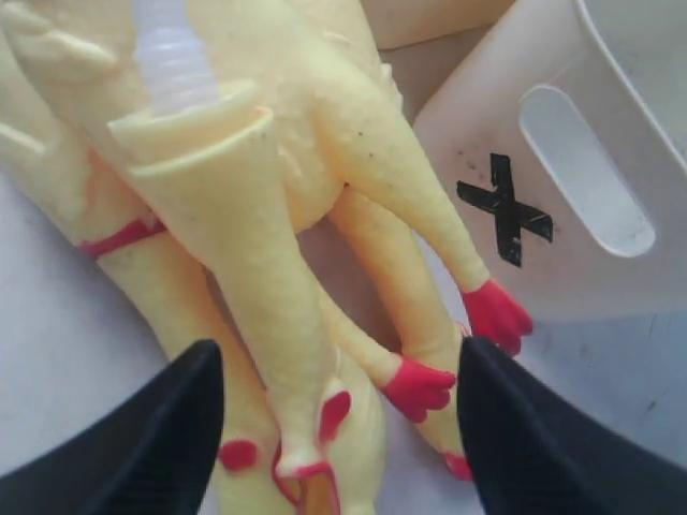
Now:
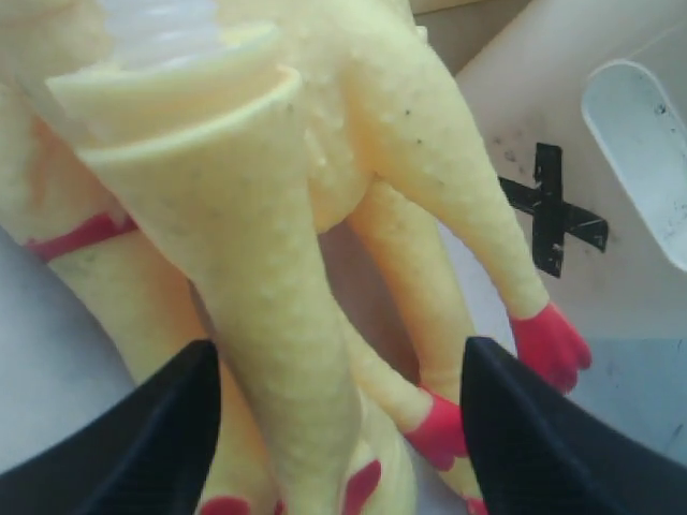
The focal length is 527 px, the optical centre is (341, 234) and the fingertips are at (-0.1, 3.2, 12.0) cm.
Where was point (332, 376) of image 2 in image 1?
[305, 323]
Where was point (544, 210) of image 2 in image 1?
[502, 209]
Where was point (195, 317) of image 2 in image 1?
[209, 297]
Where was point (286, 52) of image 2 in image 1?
[265, 96]
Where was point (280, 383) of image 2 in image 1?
[267, 326]
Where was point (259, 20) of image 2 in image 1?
[244, 78]
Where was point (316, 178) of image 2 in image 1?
[293, 185]
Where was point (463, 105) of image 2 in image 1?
[406, 127]
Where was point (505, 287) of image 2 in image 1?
[452, 266]
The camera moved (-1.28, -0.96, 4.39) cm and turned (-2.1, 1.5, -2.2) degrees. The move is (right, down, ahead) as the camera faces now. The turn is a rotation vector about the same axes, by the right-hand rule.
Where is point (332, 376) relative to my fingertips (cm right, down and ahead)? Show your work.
In image 1: (305, 323)
Lens distortion: small
With the camera's turn undone = (305, 323) rotated by (2.1, -1.5, 2.2) degrees = (288, 302)
Shift in y = 302 - 376 = -74 px
Pixels from centre = 302 - 234 = 68 px
Depth = (focal length * move down - pixels from centre * move ahead) / shift = (527 * (-0.96) - 68 * 4.39) / (-74) = (-505.92 - 298.52) / (-74) = -804.44 / (-74) = 10.9 cm
Right of the camera = (x - centre x) * depth / focal length = (332 - 341) * 10.9 / 527 = -0.2 cm
Down from the camera = (y - centre y) * depth / focal length = (376 - 234) * 10.9 / 527 = 2.9 cm
From the fingertips = (right, down, depth) - fingertips = (-0.2, 2.9, 10.9) - (-0.1, 3.2, 12.0) = (-0.1, -0.3, -1.1) cm
Would the fingertips close on that exact spot? yes
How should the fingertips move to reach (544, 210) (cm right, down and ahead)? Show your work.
In image 1: (502, 209)
Lens distortion: small
With the camera's turn undone = (502, 209) rotated by (2.1, -1.5, 2.2) degrees = (489, 196)
Shift in x = 489 - 544 = -55 px
Pixels from centre = 489 - 341 = 148 px
Depth = (focal length * move right - pixels from centre * move ahead) / shift = (527 * (-1.28) - 148 * 4.39) / (-55) = (-674.56 - 649.72) / (-55) = -1324.28 / (-55) = 24.1 cm
Right of the camera = (x - centre x) * depth / focal length = (544 - 341) * 24.1 / 527 = 9.3 cm
Down from the camera = (y - centre y) * depth / focal length = (210 - 234) * 24.1 / 527 = -1.1 cm
From the fingertips = (right, down, depth) - fingertips = (9.3, -1.1, 24.1) - (-0.1, 3.2, 12.0) = (9.4, -4.3, 12.1) cm
Would the fingertips close on that exact spot? no
